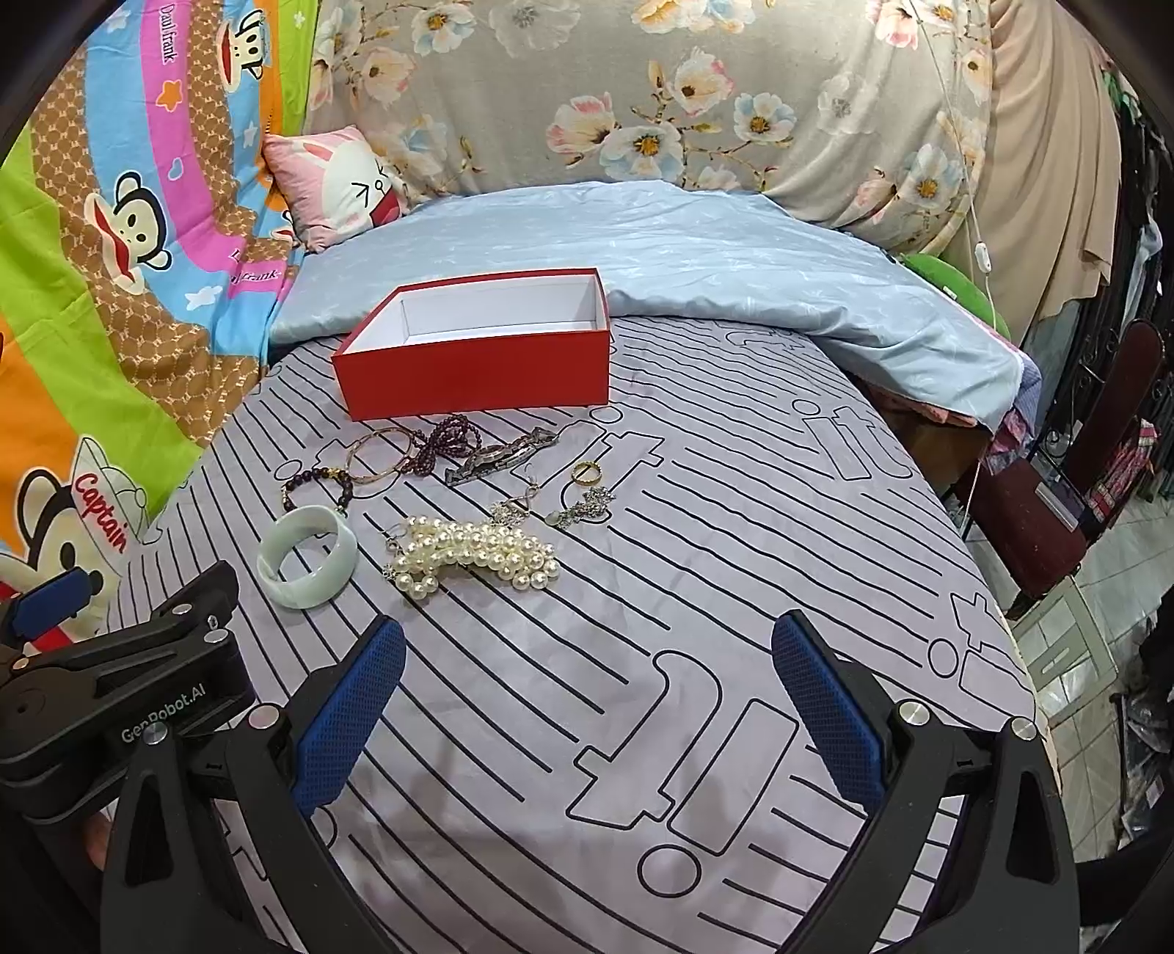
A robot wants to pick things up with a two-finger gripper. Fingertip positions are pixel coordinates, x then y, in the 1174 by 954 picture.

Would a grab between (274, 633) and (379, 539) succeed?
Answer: No

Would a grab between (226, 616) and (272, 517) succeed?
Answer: No

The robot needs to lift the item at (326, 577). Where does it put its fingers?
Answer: [[256, 600], [360, 518]]

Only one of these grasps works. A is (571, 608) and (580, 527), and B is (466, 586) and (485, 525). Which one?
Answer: B

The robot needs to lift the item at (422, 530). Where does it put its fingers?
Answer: [[447, 596], [470, 520]]

